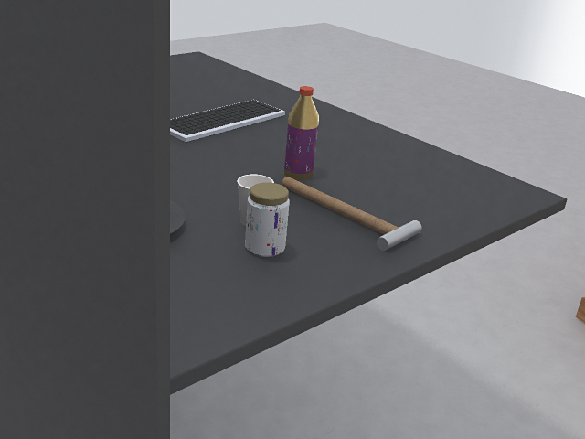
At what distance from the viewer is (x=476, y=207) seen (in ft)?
4.91

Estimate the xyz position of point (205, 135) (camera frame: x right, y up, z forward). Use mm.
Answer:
(-223, 214, 1734)

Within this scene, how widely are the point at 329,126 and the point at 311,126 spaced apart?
0.40 metres

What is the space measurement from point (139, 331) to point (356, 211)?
0.60 metres

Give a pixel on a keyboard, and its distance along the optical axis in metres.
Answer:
(222, 120), 1.811 metres

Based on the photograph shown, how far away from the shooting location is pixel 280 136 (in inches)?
70.19

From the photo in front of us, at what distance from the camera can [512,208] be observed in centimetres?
150.3

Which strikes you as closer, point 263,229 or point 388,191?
point 263,229

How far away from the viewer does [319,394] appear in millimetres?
2200

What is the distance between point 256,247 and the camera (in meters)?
1.22

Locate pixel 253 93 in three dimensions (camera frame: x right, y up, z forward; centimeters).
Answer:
(-12.0, 38.7, 209.5)

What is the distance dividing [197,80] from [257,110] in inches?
14.25

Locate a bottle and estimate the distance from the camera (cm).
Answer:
(302, 137), 150.1 cm

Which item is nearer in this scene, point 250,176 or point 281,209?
point 281,209

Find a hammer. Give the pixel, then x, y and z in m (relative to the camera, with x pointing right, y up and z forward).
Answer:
(356, 215), at (0.128, 0.008, 1.370)

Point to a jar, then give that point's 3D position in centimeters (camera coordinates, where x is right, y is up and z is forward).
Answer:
[267, 219], at (-4.4, -0.1, 119.2)

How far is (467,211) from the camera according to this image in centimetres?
147.2

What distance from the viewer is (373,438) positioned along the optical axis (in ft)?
6.73

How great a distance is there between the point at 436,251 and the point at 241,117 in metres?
0.75

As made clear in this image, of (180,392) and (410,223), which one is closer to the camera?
(410,223)

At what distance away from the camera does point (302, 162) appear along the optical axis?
1528 millimetres
